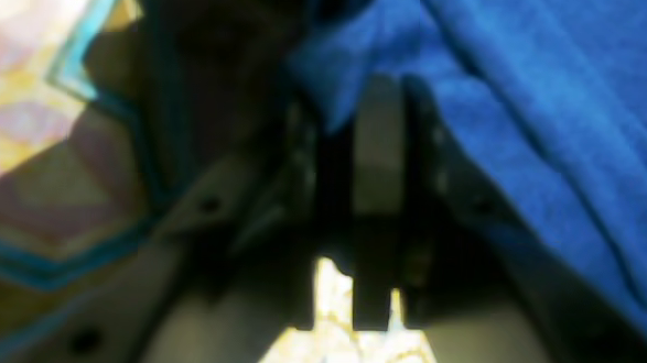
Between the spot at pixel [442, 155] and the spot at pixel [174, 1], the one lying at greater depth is the spot at pixel [174, 1].
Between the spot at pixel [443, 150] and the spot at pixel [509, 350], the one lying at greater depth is the spot at pixel [443, 150].
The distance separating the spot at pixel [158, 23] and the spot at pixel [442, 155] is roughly 64 millimetres.
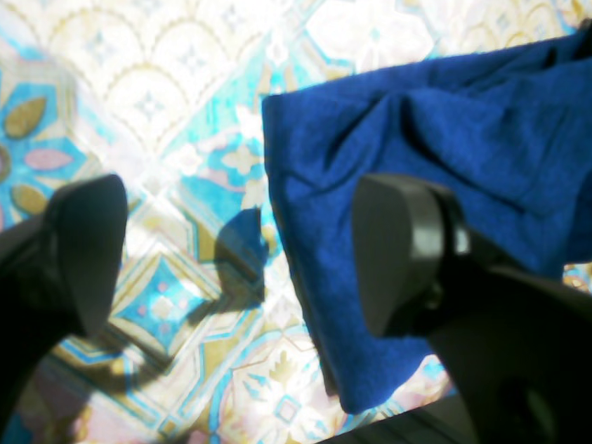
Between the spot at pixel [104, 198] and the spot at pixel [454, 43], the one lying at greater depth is the spot at pixel [454, 43].
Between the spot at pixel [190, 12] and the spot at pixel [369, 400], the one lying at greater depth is the spot at pixel [369, 400].
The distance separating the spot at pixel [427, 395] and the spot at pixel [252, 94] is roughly 208 millimetres.
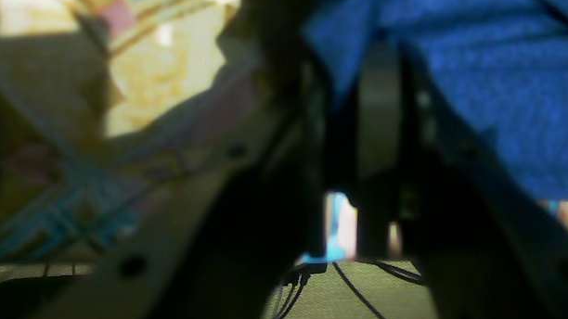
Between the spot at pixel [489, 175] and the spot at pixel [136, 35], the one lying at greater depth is the spot at pixel [136, 35].
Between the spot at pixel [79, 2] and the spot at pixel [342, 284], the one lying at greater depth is the spot at pixel [342, 284].
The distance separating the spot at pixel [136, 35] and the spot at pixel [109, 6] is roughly 8 millimetres.
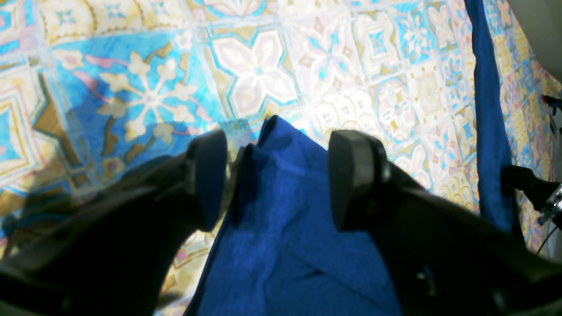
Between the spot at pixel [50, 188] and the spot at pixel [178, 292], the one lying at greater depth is the spot at pixel [178, 292].
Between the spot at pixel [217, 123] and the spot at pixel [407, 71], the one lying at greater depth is the spot at pixel [407, 71].
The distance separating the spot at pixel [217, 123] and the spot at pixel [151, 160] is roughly 54 millimetres.
